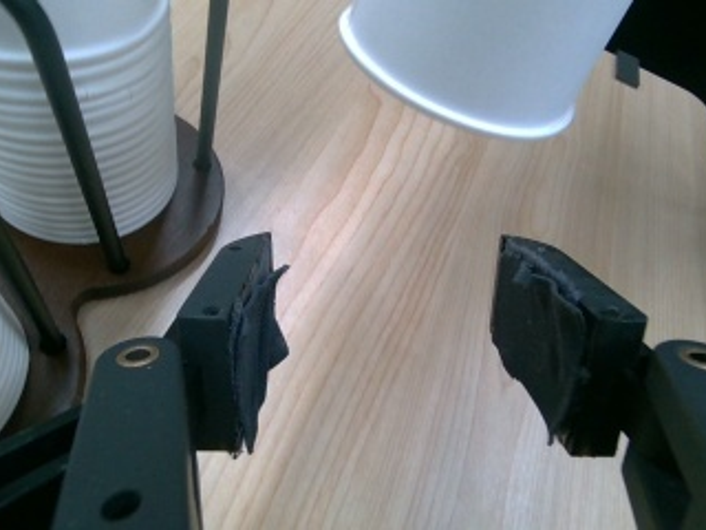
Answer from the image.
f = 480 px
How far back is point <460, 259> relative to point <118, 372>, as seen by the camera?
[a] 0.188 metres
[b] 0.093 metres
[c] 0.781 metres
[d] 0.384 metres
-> a
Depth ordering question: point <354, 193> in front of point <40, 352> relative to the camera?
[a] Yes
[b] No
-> b
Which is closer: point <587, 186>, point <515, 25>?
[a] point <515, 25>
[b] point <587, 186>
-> a
